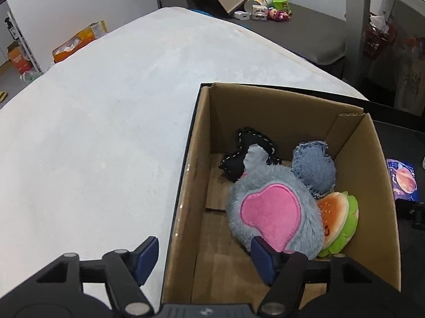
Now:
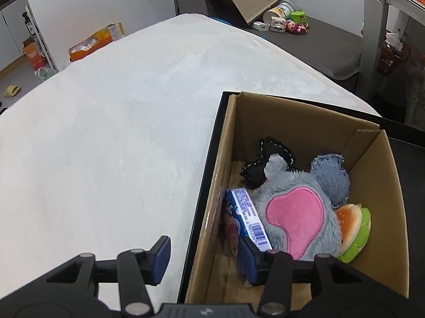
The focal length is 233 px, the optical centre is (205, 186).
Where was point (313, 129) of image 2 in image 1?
[293, 117]
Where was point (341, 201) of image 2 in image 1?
[328, 189]
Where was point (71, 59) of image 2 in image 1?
[55, 61]
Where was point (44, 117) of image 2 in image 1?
[29, 123]
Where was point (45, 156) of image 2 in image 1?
[31, 162]
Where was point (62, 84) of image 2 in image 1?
[45, 88]
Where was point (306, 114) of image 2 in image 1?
[284, 102]
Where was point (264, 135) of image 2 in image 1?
[242, 125]
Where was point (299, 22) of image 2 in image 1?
[281, 9]
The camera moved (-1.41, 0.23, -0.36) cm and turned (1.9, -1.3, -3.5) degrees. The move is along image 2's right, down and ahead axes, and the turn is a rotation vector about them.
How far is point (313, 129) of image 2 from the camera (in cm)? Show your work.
Same point in image 1: (293, 117)
Lens distortion: too large to triangulate
Depth by eye ≈ 20.3 cm
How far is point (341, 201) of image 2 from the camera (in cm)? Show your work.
Same point in image 1: (328, 189)
Lens distortion: too large to triangulate
Depth by eye ≈ 21.7 cm
